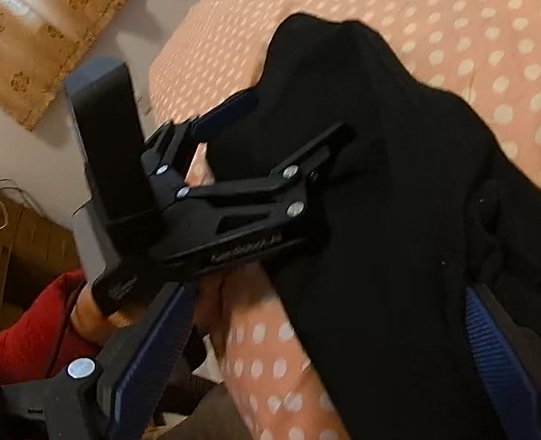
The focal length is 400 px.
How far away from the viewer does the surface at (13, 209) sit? about 1398 mm
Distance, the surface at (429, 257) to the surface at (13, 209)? about 1697 mm
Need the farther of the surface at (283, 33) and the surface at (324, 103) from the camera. the surface at (283, 33)
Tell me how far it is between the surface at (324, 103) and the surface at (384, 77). about 44 mm
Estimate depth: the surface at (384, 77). about 193 mm
